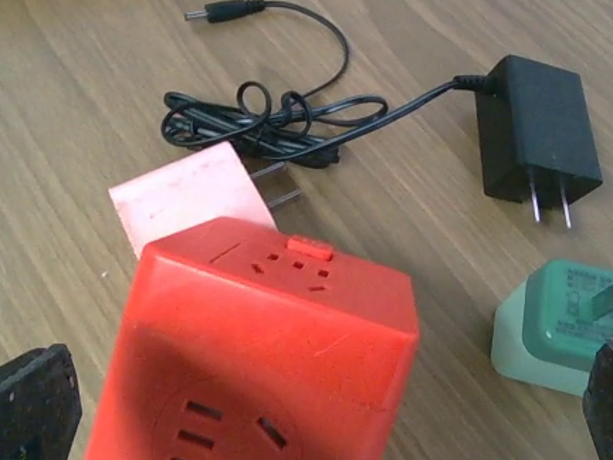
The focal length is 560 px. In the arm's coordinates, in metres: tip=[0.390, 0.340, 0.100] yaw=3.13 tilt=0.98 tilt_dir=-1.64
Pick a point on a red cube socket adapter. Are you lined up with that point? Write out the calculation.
Red cube socket adapter: pixel (267, 342)
Where the gripper would land if lowered straight down: (329, 392)
Error right in the image ≈ -0.012 m
Error up in the image ≈ 0.008 m
Image right, in the arm's axes = (cos(yaw), sin(yaw)) = (cos(3.13), sin(3.13)) = (-1.000, 0.012)
Image up, in the arm's axes = (-sin(yaw), cos(yaw)) = (-0.012, -1.000)
Move = error right × image right + error up × image up = -0.012 × (-1.000, 0.012) + 0.008 × (-0.012, -1.000) = (0.012, -0.008) m
New position = tip + move = (0.390, 0.340) + (0.012, -0.008) = (0.402, 0.332) m
Distance to move = √(0.012² + (-0.008)²) = 0.014 m
Lined up (within 0.02 m)? 0.014 < 0.02, so yes
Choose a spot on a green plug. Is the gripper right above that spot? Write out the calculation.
Green plug: pixel (571, 307)
Where the gripper would land if lowered straight down: (329, 392)
Error right in the image ≈ 0.067 m
Error up in the image ≈ 0.026 m
Image right, in the arm's axes = (cos(yaw), sin(yaw)) = (cos(3.13), sin(3.13)) = (-1.000, 0.012)
Image up, in the arm's axes = (-sin(yaw), cos(yaw)) = (-0.012, -1.000)
Move = error right × image right + error up × image up = 0.067 × (-1.000, 0.012) + 0.026 × (-0.012, -1.000) = (-0.067, -0.025) m
New position = tip + move = (0.390, 0.340) + (-0.067, -0.025) = (0.323, 0.315) m
Distance to move = √((-0.067)² + (-0.025)²) = 0.072 m
Lined up (within 0.02 m)? 0.072 ≥ 0.02, so no
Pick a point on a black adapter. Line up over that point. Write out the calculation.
Black adapter: pixel (538, 151)
Where the gripper would land if lowered straight down: (329, 392)
Error right in the image ≈ 0.075 m
Error up in the image ≈ 0.085 m
Image right, in the arm's axes = (cos(yaw), sin(yaw)) = (cos(3.13), sin(3.13)) = (-1.000, 0.012)
Image up, in the arm's axes = (-sin(yaw), cos(yaw)) = (-0.012, -1.000)
Move = error right × image right + error up × image up = 0.075 × (-1.000, 0.012) + 0.085 × (-0.012, -1.000) = (-0.076, -0.084) m
New position = tip + move = (0.390, 0.340) + (-0.076, -0.084) = (0.314, 0.256) m
Distance to move = √((-0.076)² + (-0.084)²) = 0.113 m
Lined up already (within 0.02 m)? 0.113 ≥ 0.02, so no
